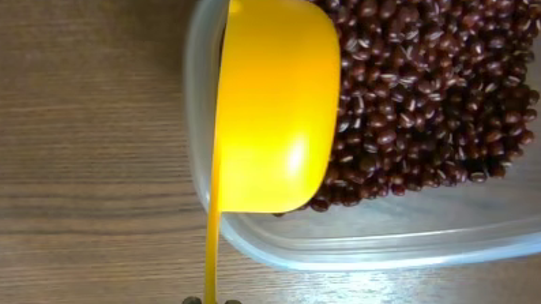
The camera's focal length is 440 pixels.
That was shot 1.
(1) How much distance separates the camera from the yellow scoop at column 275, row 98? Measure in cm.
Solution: 11.7 cm
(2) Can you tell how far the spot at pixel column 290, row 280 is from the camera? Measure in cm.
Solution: 25.0 cm
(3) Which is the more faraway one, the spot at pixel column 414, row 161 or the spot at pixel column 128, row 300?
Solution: the spot at pixel column 128, row 300
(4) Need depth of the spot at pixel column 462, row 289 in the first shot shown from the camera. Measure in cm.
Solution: 27.0 cm
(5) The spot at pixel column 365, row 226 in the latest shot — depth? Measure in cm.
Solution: 24.8 cm
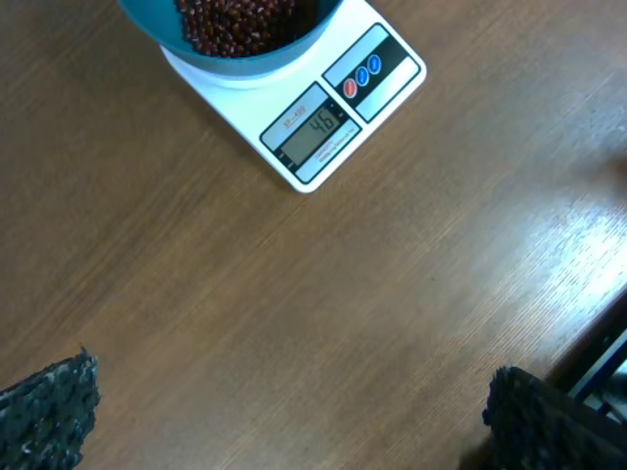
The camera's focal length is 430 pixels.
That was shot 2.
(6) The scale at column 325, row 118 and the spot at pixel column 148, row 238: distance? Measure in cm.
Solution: 18.0 cm
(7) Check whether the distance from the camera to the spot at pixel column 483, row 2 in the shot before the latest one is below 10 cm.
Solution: no
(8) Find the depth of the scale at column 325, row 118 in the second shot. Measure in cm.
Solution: 35.0 cm
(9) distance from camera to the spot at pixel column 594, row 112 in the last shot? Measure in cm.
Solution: 38.0 cm
